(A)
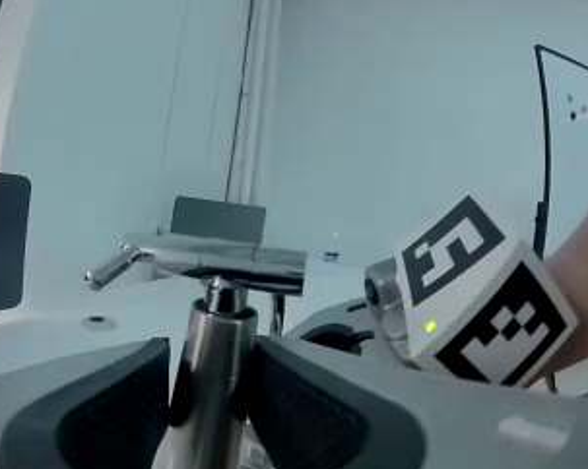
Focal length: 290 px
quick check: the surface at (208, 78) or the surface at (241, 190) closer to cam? Looks like the surface at (208, 78).
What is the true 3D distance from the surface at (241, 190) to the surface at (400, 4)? I get 1.5 m.
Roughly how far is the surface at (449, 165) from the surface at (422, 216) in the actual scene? It comes to 0.3 m.
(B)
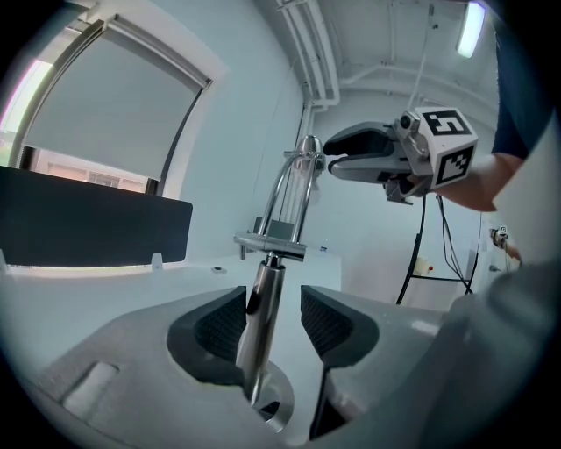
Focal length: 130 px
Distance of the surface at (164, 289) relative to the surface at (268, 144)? My estimate is 1.1 m.
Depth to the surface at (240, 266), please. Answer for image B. The depth is 0.6 m.
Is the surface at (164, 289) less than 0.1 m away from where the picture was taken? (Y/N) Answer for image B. N
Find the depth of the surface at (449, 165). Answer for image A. Close to 1.5 m.
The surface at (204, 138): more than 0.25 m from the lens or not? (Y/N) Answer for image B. Y
